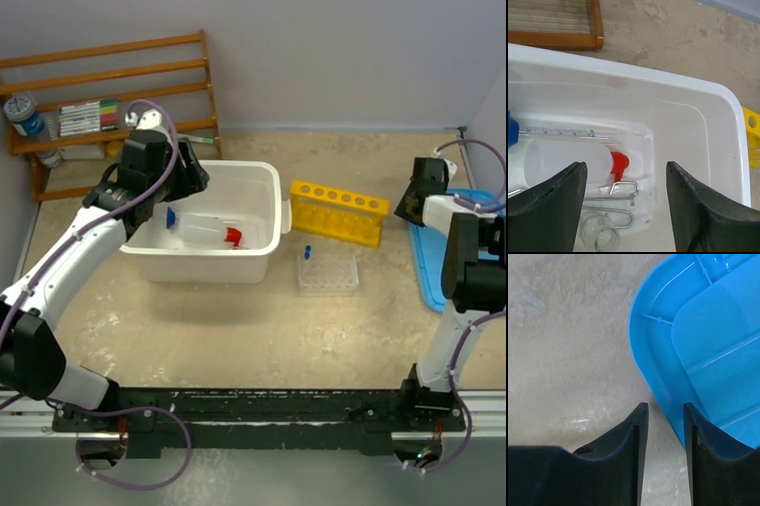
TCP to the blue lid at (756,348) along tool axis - 23 mm
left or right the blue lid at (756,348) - Right
